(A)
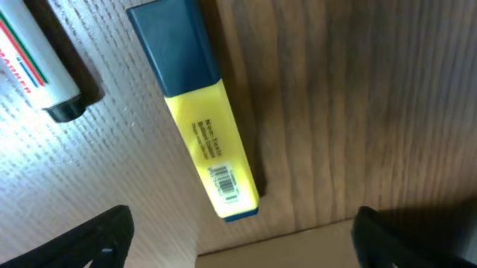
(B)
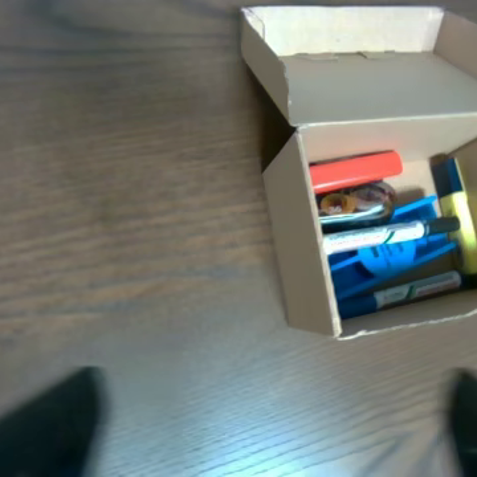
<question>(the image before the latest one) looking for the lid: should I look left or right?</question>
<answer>left</answer>
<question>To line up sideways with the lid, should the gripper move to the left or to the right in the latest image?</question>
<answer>right</answer>
